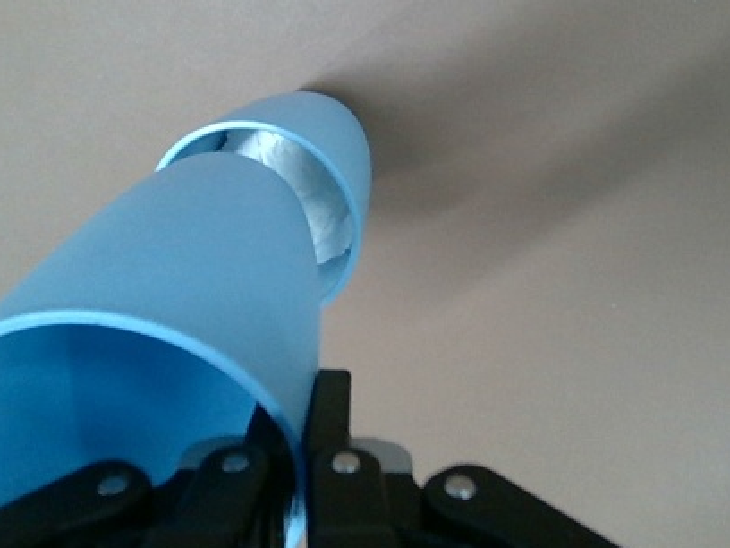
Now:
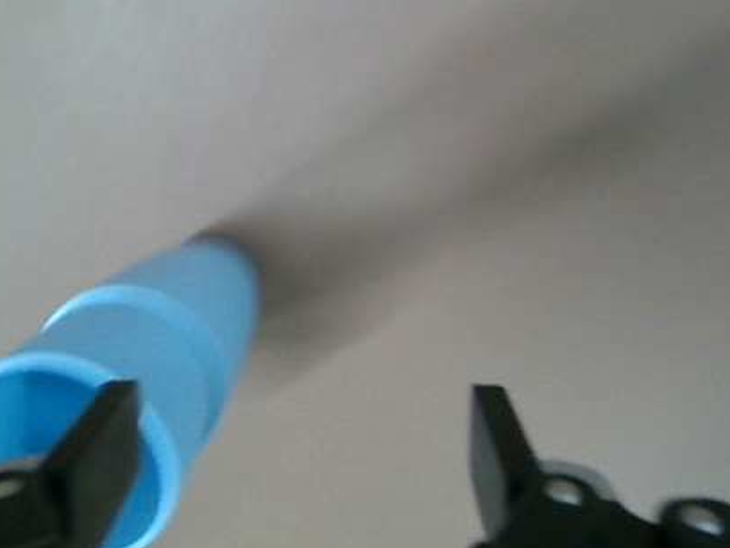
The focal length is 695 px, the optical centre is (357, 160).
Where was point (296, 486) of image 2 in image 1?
[414, 356]
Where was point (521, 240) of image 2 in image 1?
[667, 59]
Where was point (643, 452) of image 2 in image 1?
out of view
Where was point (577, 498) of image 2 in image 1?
on the gripper
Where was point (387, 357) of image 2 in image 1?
[512, 207]
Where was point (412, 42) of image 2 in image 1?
out of view
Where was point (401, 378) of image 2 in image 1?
[528, 231]
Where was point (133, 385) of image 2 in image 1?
on the gripper
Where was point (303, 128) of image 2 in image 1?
out of view
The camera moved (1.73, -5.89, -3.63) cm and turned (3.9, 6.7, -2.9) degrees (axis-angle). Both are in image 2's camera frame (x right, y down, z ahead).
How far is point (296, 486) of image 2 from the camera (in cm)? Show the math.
In image 1: (414, 356)
Lens distortion: small
Without the rotation = (414, 356) rotated by (-3.9, -6.7, 2.9) degrees = (322, 408)
Shift in y = 408 - 486 = -78 px
Pixels from centre = 408 - 160 = 248 px
Depth = (focal length * move down - pixels from centre * move ahead) / shift = (695 * (-5.89) - 248 * (-3.63)) / (-78) = (-4093.55 - (-900.24)) / (-78) = -3193.31 / (-78) = 40.9 cm
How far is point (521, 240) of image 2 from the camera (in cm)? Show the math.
In image 1: (667, 59)
Lens distortion: small
Without the rotation = (667, 59) rotated by (-3.9, -6.7, 2.9) degrees = (576, 123)
Shift in y = 123 - 240 = -117 px
Pixels from centre = 123 - 160 = -37 px
Depth = (focal length * move down - pixels from centre * move ahead) / shift = (695 * (-5.89) - (-37) * (-3.63)) / (-117) = (-4093.55 - 134.31) / (-117) = -4227.86 / (-117) = 36.1 cm
